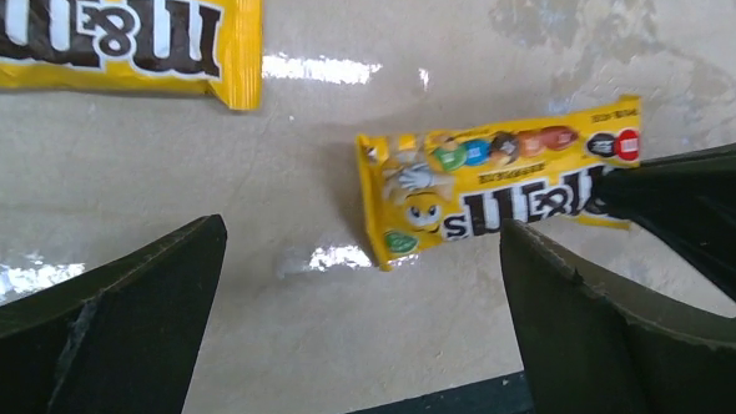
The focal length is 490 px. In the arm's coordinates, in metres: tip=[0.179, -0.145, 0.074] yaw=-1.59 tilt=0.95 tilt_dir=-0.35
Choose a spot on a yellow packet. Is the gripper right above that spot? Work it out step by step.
Yellow packet: pixel (86, 9)
Going straight down, the gripper lands at: (304, 212)
Error right in the image ≈ -0.077 m
Error up in the image ≈ 0.069 m
Image right, in the arm's axes = (cos(yaw), sin(yaw)) = (cos(-1.59), sin(-1.59)) = (-0.019, -1.000)
Image up, in the arm's axes = (-sin(yaw), cos(yaw)) = (1.000, -0.019)
Move = error right × image right + error up × image up = -0.077 × (-0.019, -1.000) + 0.069 × (1.000, -0.019) = (0.070, 0.076) m
New position = tip + move = (0.179, -0.145) + (0.070, 0.076) = (0.249, -0.069) m
Length of the move = √(0.070² + 0.076²) = 0.103 m
Lined up (within 0.02 m)? 0.103 ≥ 0.02, so no
